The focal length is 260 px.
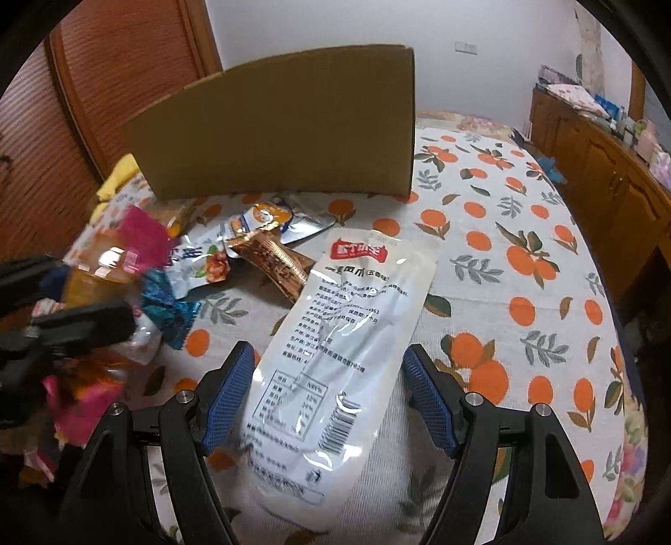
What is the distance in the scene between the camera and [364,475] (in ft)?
0.298

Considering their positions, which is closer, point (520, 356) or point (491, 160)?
point (520, 356)

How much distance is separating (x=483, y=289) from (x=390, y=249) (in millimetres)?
67

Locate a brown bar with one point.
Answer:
(273, 263)

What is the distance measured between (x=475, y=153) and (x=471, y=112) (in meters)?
1.991

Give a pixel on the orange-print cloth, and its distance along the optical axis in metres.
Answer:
[503,268], 0.148 metres

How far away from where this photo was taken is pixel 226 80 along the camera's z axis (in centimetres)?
14.1

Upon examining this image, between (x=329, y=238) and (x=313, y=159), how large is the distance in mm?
71

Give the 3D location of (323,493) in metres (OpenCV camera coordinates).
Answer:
(-0.002, 0.090, 0.079)

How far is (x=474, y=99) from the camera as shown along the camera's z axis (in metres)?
1.423

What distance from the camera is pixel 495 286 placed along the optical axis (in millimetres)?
140

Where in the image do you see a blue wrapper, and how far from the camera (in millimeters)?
(172, 310), 144 millimeters

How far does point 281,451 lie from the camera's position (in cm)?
8.8

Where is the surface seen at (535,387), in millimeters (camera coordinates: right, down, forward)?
(113, 60, 97)

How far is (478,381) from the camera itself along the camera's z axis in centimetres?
10.8

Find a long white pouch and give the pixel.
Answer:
(340, 348)

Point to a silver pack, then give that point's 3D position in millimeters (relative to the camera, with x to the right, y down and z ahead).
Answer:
(294, 221), at (-26, -42, 191)

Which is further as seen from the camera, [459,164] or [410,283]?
[459,164]

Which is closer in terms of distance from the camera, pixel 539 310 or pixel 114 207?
pixel 539 310

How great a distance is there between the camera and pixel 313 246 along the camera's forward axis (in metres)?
0.183

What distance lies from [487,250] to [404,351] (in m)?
0.102

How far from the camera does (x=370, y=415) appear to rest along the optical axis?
0.334 ft
